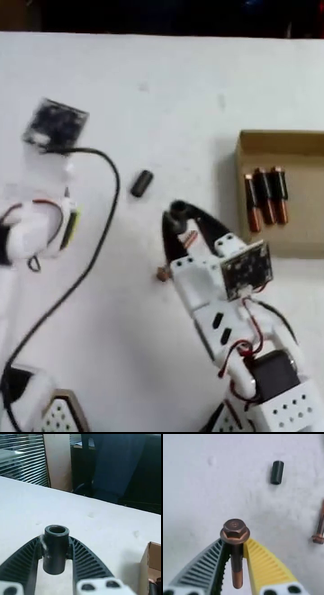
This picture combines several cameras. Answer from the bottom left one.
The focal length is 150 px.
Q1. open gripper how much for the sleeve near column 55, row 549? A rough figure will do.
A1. Roughly 2 cm

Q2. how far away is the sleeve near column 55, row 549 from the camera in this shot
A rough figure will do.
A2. Roughly 12 cm

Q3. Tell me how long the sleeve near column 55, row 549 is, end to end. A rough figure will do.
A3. Roughly 4 cm

